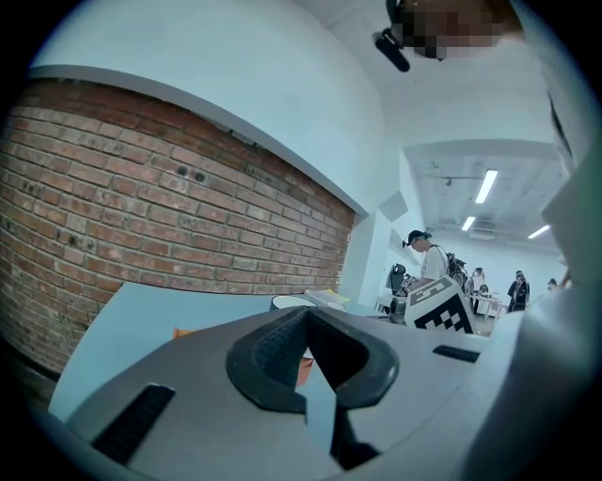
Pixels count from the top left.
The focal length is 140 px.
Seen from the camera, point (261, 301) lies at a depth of 23.8 inches.
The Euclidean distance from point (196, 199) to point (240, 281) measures 15.2 inches.
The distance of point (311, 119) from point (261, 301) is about 35.4 inches.
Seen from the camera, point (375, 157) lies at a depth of 40.5 inches.
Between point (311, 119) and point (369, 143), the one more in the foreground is point (311, 119).
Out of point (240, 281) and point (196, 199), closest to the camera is point (196, 199).
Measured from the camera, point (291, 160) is 23.9 inches away.
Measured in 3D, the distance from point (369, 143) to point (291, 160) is 31.0 inches.
